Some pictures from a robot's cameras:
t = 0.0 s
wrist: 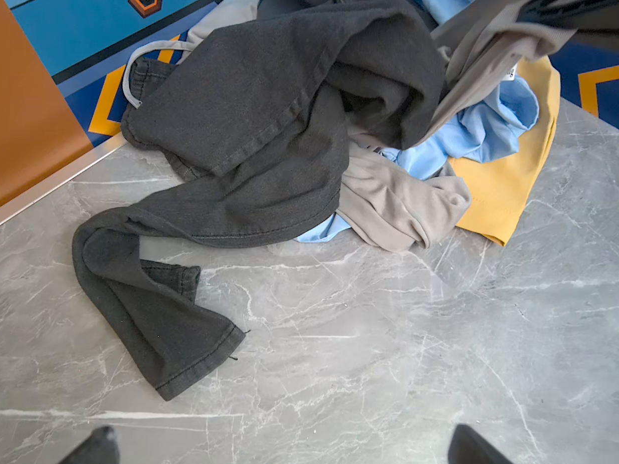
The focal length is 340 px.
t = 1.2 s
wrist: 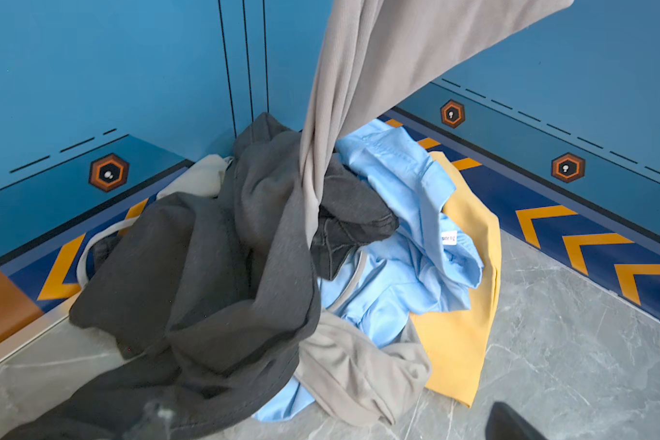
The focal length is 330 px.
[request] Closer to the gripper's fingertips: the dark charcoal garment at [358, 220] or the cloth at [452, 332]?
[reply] the dark charcoal garment
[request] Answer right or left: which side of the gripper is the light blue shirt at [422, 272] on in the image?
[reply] right
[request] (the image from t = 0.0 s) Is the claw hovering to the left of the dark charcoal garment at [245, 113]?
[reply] no
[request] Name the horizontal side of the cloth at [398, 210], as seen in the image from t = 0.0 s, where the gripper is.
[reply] left
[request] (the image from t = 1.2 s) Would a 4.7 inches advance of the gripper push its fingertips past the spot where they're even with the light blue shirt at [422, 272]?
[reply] no
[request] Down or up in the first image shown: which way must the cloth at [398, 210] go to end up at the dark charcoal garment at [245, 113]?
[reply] up
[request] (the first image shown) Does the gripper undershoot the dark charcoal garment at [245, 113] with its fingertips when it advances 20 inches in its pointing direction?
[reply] no
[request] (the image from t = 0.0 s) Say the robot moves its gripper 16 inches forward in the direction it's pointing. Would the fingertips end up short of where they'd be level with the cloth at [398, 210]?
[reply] no
